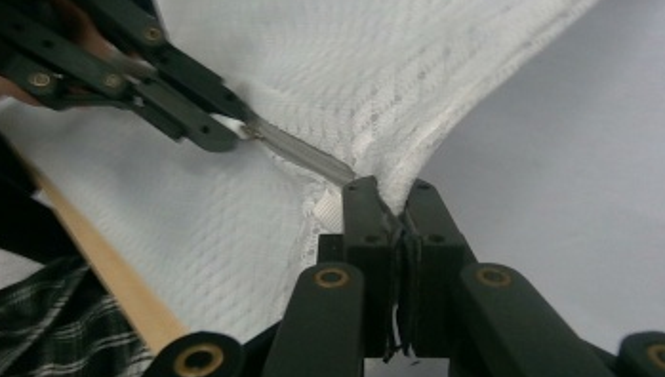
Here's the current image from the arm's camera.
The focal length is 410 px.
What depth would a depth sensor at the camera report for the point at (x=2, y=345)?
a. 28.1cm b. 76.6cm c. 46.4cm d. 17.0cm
a

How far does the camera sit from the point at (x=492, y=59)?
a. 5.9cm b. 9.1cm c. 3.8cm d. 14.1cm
d

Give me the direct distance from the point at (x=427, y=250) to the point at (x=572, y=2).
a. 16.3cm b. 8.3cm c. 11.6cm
c

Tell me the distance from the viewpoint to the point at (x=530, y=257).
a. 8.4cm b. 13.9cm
b

